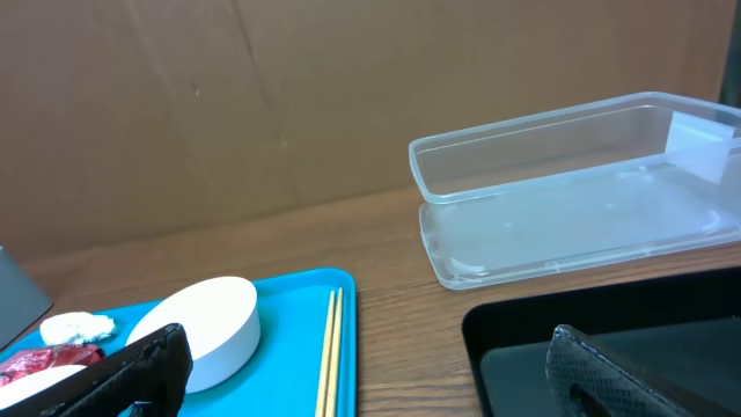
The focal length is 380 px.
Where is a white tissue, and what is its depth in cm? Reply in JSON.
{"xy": [78, 328], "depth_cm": 41.7}
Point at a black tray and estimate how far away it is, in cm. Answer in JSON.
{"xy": [660, 302], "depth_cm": 28.3}
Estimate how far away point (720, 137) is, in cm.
39.0
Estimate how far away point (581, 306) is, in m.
0.287
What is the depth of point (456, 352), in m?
0.314
